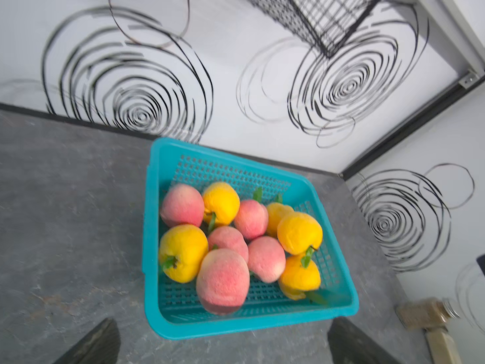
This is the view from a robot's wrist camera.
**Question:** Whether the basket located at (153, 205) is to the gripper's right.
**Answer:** no

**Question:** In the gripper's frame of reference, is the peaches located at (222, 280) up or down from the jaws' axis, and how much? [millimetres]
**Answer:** 122 millimetres down

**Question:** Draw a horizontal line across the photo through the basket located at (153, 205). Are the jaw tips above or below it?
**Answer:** below

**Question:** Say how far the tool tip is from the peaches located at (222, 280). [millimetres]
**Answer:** 189 millimetres

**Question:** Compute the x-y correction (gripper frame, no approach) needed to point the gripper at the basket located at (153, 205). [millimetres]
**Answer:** 88 millimetres left, 44 millimetres down

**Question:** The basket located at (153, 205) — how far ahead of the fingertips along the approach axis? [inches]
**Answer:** 7.3 inches

